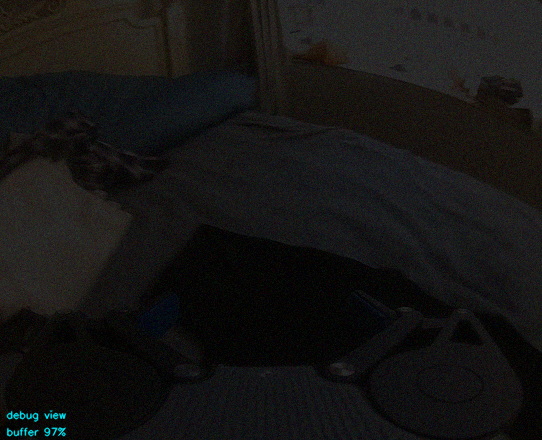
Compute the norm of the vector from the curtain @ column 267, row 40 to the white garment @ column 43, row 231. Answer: 1323 mm
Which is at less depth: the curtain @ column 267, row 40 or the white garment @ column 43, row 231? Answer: The white garment
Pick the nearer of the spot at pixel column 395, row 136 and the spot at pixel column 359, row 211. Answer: The spot at pixel column 359, row 211
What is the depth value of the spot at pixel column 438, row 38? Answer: 1181 mm
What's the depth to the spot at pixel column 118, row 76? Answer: 684 mm
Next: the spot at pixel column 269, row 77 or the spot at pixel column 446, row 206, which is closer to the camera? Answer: The spot at pixel column 446, row 206
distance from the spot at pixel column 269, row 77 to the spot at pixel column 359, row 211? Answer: 1113 mm
